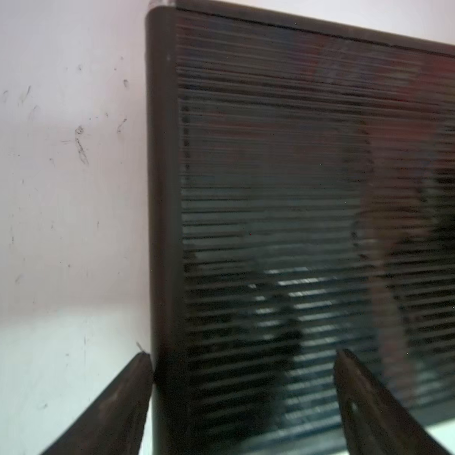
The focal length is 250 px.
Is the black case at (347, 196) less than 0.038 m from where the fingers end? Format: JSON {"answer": false}
